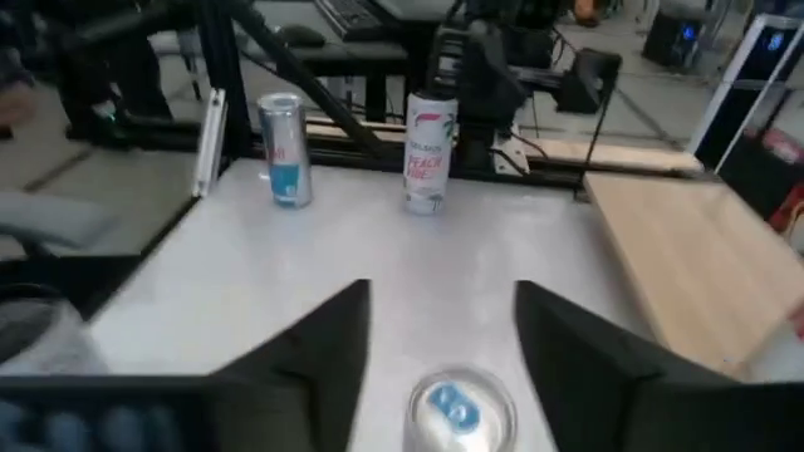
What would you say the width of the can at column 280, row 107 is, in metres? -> 0.052 meters
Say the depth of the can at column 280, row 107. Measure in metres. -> 0.492 meters
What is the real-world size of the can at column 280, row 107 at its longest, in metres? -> 0.150 meters
